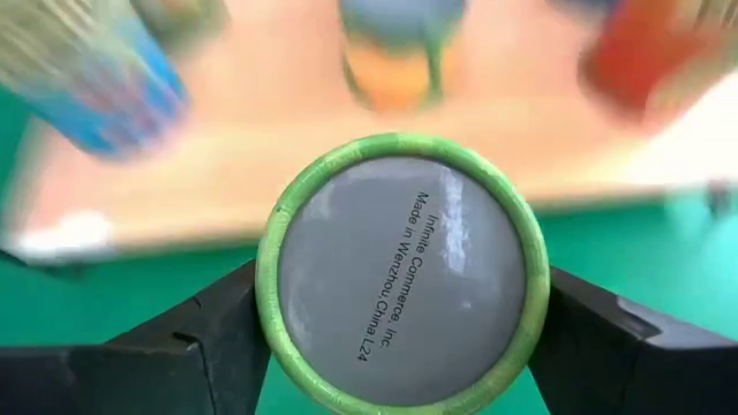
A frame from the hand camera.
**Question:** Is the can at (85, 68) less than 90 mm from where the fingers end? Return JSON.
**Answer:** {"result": false}

